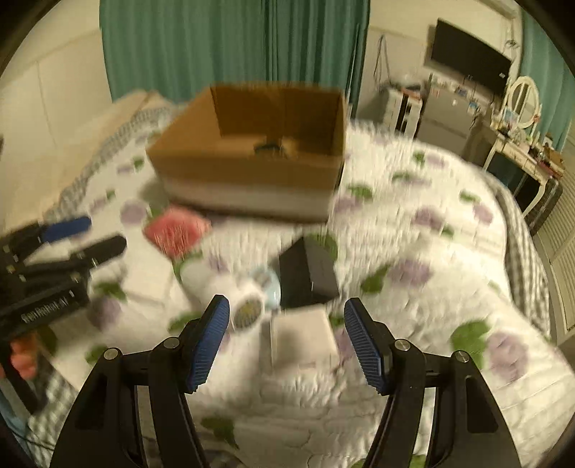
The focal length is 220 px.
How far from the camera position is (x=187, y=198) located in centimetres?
25.7

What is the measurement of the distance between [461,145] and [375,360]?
74.00 inches

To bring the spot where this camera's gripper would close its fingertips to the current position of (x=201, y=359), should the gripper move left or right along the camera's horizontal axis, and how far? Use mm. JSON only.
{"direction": "left", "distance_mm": 34}

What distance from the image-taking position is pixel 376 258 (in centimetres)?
23.3

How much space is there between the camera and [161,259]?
228 millimetres

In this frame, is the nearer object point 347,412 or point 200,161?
point 347,412

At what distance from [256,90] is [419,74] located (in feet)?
6.083

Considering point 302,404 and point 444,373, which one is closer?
point 444,373

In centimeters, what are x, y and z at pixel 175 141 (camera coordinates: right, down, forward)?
(-14.9, -13.4, 24.7)

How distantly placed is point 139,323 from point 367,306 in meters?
0.215

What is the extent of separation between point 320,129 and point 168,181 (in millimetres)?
253

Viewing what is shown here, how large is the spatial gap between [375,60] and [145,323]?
215.5cm

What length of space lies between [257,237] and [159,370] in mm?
213

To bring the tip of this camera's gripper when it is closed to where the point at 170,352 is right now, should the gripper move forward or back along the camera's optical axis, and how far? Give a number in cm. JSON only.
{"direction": "back", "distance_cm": 6.4}

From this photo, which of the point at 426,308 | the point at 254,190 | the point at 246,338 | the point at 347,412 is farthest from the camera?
the point at 254,190

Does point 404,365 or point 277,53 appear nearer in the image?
point 404,365

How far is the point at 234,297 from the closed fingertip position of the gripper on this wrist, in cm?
5.0

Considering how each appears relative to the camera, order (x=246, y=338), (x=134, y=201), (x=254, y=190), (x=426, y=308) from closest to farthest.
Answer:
1. (x=426, y=308)
2. (x=246, y=338)
3. (x=254, y=190)
4. (x=134, y=201)

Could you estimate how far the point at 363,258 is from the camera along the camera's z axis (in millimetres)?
237

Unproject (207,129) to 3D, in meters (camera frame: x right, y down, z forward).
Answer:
(-0.132, -0.186, 0.317)

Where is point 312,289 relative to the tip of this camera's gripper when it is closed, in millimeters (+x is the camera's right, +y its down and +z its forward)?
(20, 2, 49)

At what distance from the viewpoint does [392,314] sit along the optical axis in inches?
6.09

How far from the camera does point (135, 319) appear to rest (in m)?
0.172

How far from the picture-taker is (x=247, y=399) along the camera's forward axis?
13.8cm

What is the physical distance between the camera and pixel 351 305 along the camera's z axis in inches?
4.01

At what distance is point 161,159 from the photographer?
0.660 ft

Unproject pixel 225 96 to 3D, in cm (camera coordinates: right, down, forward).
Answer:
(-10.2, -24.0, 29.9)
